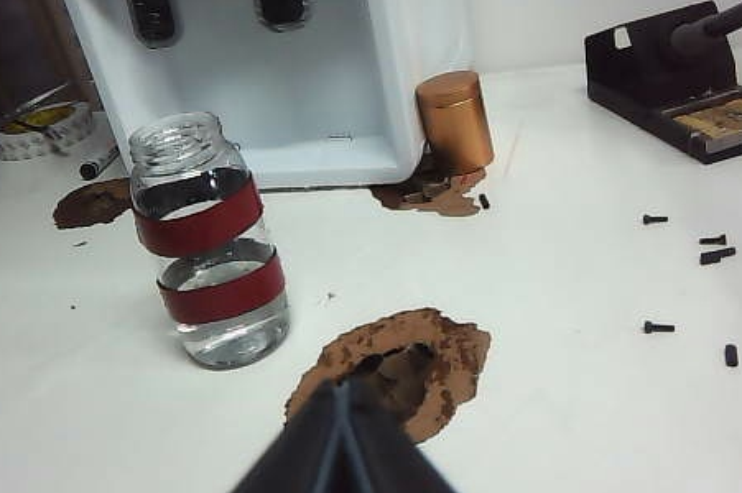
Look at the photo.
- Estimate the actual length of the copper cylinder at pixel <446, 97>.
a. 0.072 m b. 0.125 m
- a. 0.072 m
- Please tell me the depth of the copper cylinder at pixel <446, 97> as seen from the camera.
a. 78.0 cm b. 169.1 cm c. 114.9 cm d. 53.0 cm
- d. 53.0 cm
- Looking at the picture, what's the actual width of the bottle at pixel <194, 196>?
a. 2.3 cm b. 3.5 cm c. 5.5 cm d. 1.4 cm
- c. 5.5 cm
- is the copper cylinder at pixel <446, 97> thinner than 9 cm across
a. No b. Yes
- b. Yes
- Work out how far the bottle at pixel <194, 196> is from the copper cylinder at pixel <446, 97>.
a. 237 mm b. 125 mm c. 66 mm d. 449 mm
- a. 237 mm
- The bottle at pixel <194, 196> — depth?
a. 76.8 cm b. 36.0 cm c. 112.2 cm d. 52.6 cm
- b. 36.0 cm
